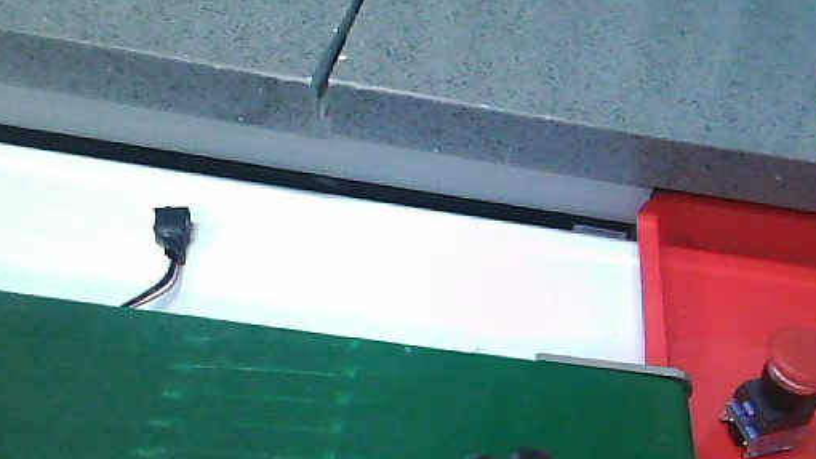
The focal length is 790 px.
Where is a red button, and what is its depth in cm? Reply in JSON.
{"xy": [804, 359], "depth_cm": 39.9}
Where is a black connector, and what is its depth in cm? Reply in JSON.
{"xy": [175, 226], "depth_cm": 49.2}
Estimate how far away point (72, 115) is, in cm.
53.2
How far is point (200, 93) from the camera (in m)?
0.49
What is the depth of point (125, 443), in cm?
33.1
